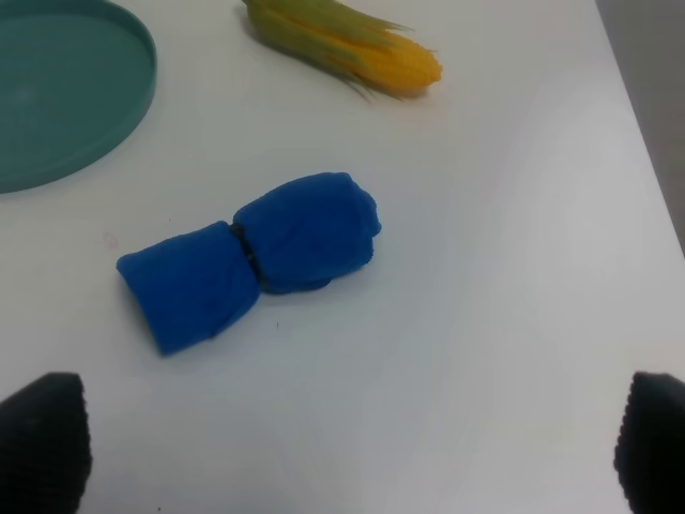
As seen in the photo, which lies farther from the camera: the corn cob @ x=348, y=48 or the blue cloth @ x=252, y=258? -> the corn cob
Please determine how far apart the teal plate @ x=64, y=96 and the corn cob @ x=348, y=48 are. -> 23.4 centimetres
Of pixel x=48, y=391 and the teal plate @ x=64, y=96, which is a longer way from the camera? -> the teal plate @ x=64, y=96
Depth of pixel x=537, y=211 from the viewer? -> 46.9 centimetres
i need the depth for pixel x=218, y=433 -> 37.5 centimetres
